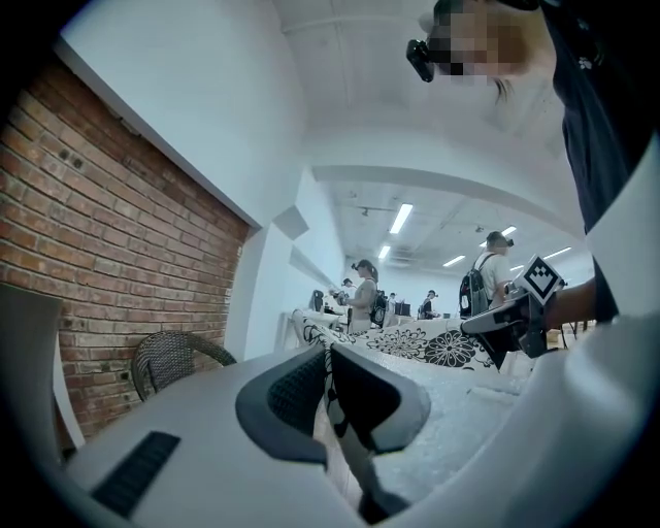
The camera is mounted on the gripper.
distance from camera to the surface at 396,258 (m) = 5.2
closer: the surface at 263,200 or the surface at 409,295 = surface at 263,200
the surface at 294,285 distance from lens (m) = 2.2
the surface at 269,341 depth from viewpoint (m) = 1.2
the surface at 317,161 distance from lens (m) = 1.4
